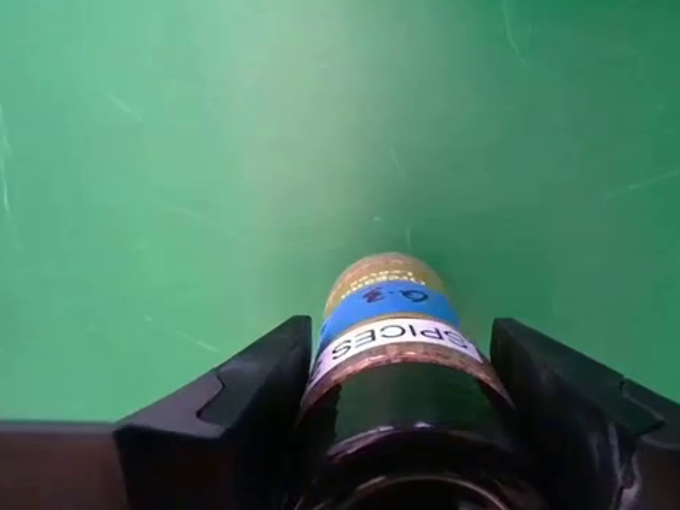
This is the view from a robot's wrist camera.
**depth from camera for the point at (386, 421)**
6.2 cm.

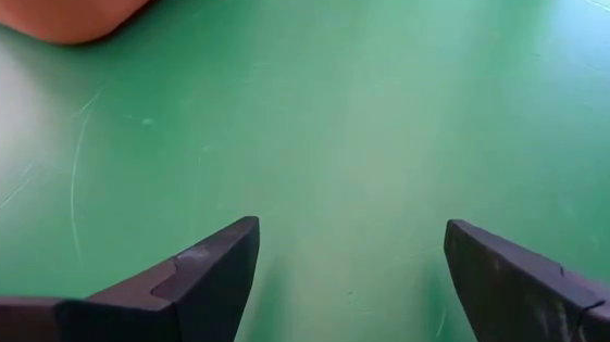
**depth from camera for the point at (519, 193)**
13.0 cm.

